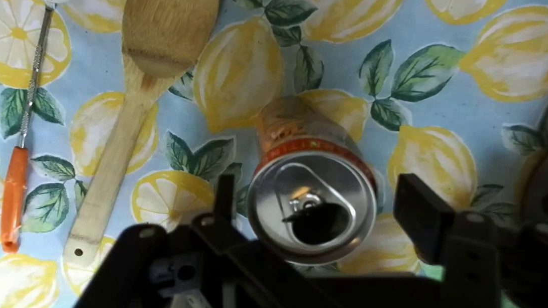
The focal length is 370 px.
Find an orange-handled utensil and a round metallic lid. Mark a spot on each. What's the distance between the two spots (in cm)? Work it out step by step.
Orange-handled utensil: at (16, 172), depth ≈ 30.0 cm
Round metallic lid: at (309, 187), depth ≈ 15.2 cm
Difference across the image ≈ 21.5 cm
Depth difference = 30.0 - 15.2 = 14.8 cm
Distance = sqrt(difference across the image^2 + depth difference^2) = sqrt(21.5^2 + 14.8^2) = 26.1 cm
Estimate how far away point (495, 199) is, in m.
0.311
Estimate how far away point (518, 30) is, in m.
0.273
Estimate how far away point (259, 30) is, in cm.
27.7
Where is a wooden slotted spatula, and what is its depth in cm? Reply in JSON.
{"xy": [170, 12], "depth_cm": 27.0}
